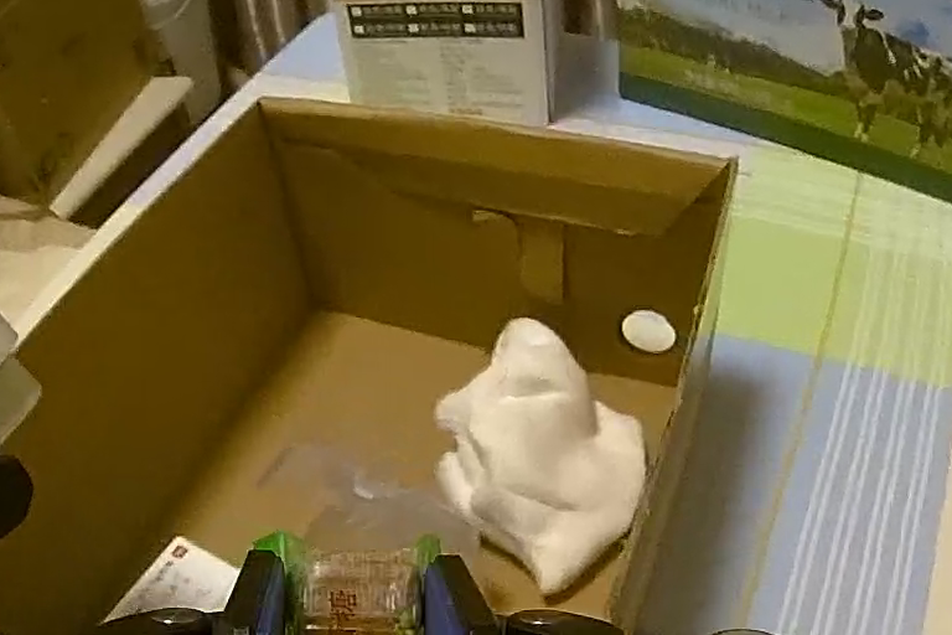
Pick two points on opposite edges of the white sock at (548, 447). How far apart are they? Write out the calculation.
Real size ≈ 7.3 cm
Edges: (473, 528), (596, 398)
Size in pixels = √((596 − 473)² + (528 − 398)²) = 179 px
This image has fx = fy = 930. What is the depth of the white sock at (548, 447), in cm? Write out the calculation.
Distance from the camera = focal length × real size ÷ size in pixels = 930 × 7.3 ÷ 179 = 37.9 cm
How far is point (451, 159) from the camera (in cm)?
37.6
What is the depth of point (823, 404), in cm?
39.3
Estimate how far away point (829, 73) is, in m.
0.473
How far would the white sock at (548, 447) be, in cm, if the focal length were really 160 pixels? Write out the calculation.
Distance from the camera = focal length × real size ÷ size in pixels = 160 × 7.3 ÷ 179 = 6.5 cm
